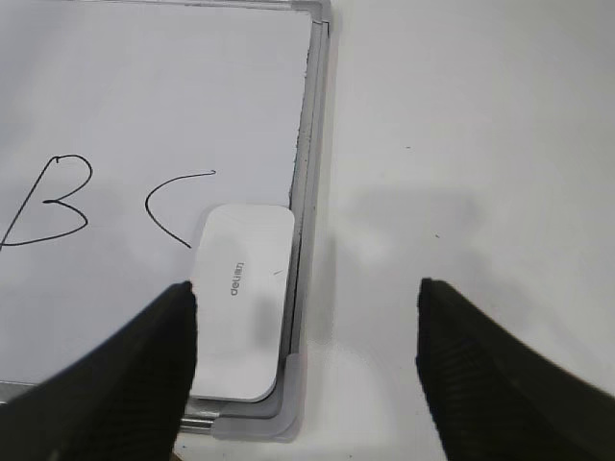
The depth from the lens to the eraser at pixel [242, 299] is 11.5 inches.
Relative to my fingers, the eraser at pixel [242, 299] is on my left.
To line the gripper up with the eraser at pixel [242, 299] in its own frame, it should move 1.4 inches to the left and 3.8 inches down.
